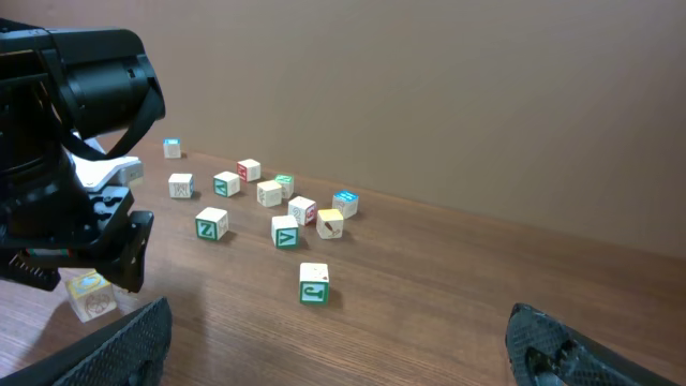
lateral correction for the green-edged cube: left
